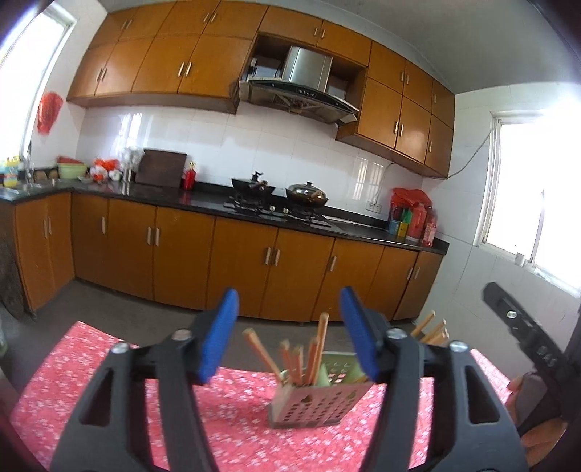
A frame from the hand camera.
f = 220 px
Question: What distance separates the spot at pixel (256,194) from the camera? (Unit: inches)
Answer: approx. 56 in

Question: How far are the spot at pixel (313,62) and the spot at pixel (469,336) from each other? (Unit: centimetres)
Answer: approx. 248 cm

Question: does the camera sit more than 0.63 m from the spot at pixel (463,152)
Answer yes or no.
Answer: yes

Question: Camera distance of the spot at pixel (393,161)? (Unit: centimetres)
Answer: approx. 190 cm

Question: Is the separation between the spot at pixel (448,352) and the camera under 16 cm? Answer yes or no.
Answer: yes

